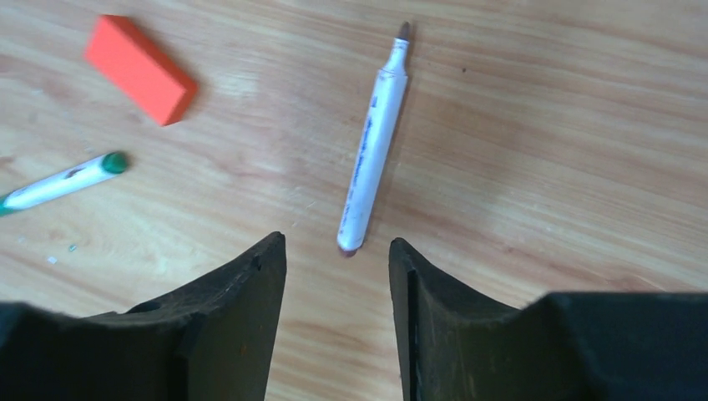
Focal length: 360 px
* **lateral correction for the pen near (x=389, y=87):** right
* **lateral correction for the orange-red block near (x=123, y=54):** left
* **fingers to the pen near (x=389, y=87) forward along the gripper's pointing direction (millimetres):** 50
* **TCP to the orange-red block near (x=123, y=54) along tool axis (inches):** 3
